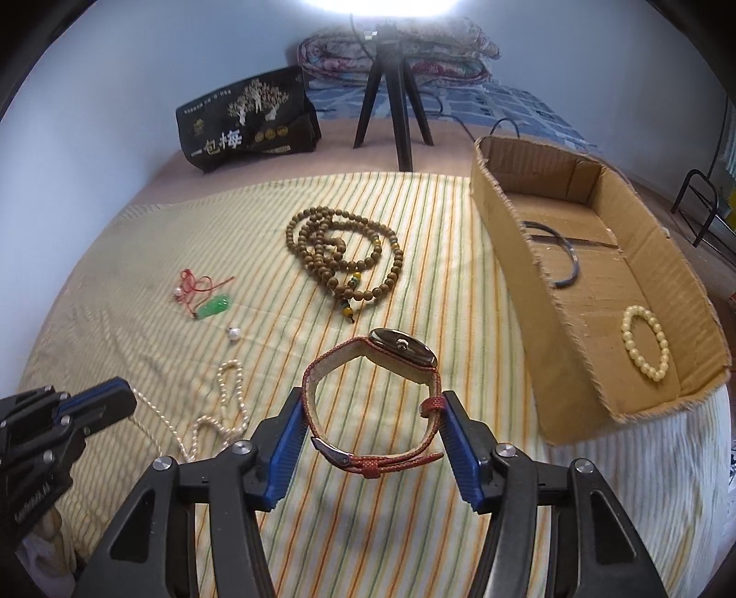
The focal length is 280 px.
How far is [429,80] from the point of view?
0.749 meters

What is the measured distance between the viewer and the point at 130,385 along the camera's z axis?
168 millimetres

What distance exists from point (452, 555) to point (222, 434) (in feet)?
0.482

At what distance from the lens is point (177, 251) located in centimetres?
25.4

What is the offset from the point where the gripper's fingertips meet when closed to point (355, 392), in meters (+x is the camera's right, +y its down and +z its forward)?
(-0.009, 0.005, 0.028)

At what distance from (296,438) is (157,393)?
0.150 meters

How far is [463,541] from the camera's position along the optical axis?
104 millimetres

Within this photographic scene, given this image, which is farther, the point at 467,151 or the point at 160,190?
the point at 160,190

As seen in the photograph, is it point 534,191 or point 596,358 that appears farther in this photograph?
point 534,191

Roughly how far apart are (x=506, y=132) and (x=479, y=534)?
1.900ft

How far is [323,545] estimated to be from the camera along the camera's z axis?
0.109 metres

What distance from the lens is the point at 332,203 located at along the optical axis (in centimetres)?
26.5

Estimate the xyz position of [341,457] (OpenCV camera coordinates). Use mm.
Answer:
(-10, 50, 93)

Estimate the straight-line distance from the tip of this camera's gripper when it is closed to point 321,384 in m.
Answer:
0.044

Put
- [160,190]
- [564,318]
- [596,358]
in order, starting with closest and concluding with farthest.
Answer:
[564,318] → [596,358] → [160,190]

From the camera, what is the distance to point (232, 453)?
0.072 meters

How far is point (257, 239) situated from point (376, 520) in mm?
244

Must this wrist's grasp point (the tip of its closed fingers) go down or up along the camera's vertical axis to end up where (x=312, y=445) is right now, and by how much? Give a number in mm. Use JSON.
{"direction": "down", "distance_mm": 32}

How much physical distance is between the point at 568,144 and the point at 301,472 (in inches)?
28.33

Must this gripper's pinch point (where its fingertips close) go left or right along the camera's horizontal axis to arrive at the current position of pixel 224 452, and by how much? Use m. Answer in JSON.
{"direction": "left", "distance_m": 0.046}

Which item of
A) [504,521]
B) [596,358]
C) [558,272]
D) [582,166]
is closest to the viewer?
[504,521]

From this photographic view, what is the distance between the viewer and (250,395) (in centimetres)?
16.0

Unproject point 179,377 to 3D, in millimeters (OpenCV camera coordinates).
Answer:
(-139, 42, 169)

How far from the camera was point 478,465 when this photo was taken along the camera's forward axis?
0.070m

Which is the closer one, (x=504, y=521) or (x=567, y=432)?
(x=504, y=521)

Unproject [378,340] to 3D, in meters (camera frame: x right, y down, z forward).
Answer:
(0.003, 0.009, 0.115)

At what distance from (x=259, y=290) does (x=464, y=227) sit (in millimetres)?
179
